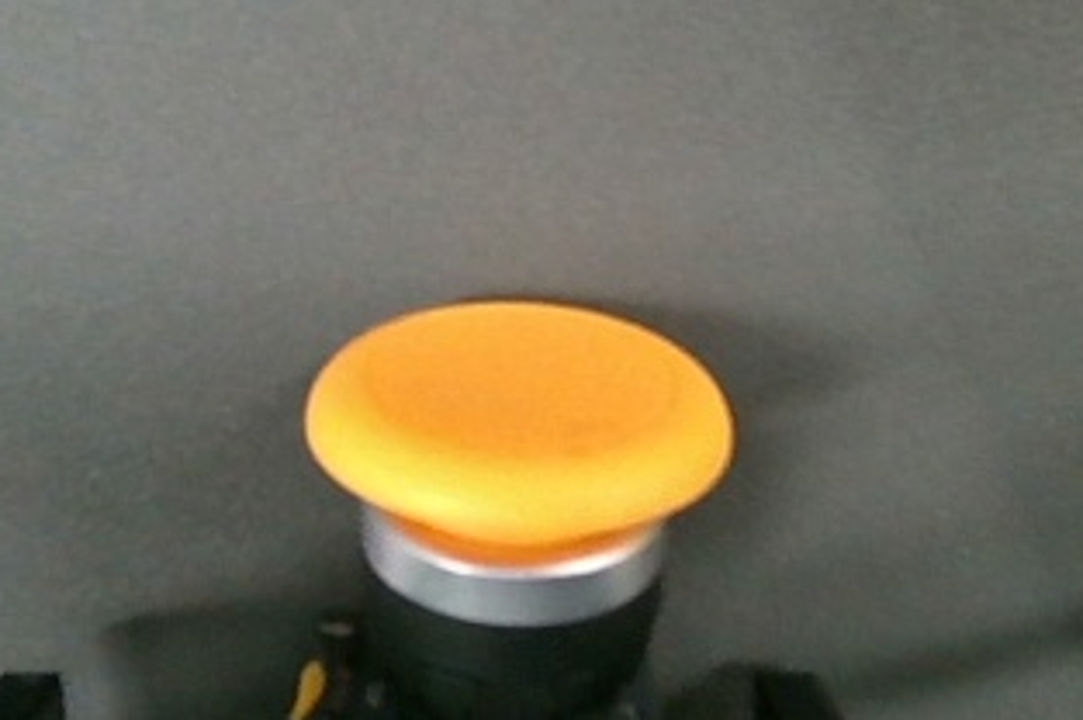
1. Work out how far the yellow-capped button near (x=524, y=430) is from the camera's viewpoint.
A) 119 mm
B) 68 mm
A)
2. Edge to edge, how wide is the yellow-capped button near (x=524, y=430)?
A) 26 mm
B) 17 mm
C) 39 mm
C)
